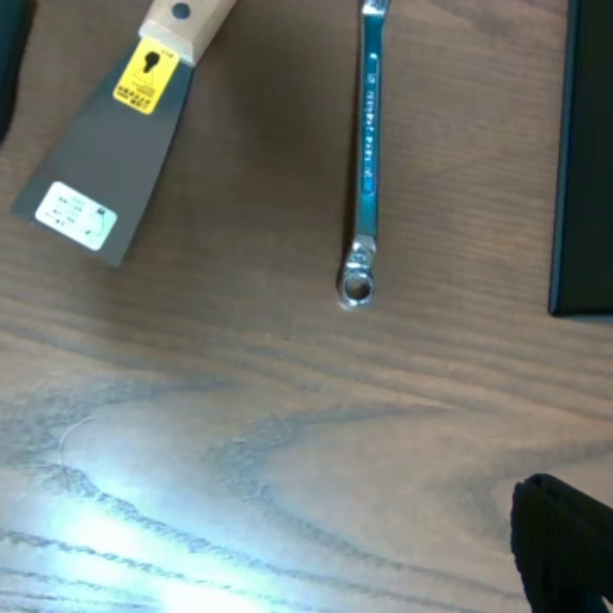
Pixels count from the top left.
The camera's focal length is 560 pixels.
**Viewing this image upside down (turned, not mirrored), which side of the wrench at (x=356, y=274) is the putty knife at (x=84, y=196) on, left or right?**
right

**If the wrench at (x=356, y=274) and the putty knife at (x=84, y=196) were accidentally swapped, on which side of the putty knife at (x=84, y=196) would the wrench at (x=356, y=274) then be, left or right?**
left

